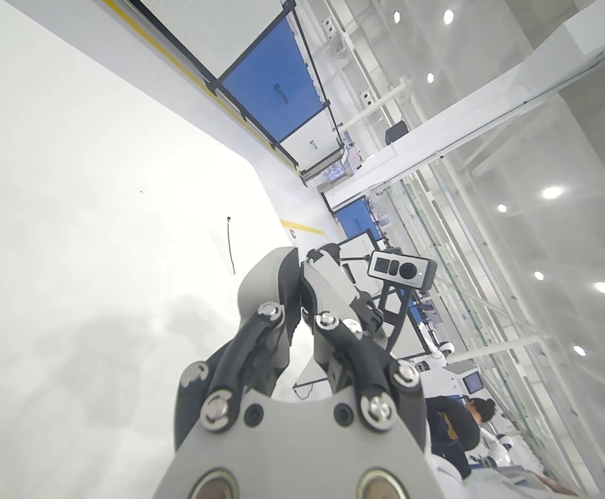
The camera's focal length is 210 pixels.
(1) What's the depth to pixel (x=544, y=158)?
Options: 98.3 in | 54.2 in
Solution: 98.3 in
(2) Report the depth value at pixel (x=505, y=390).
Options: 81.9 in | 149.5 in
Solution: 149.5 in
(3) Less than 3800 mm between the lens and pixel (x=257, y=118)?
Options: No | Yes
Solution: Yes
